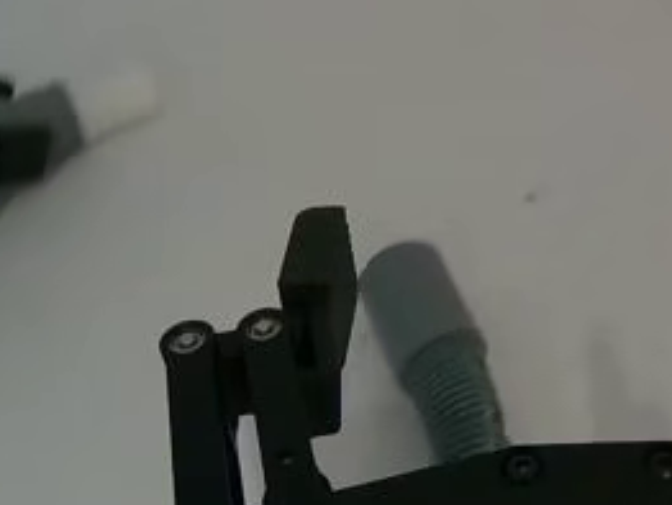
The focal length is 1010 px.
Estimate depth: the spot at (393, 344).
310mm.
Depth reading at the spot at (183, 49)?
433mm.
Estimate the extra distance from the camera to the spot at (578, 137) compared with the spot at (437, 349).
85mm.
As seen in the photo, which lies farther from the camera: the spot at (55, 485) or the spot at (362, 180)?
The spot at (362, 180).
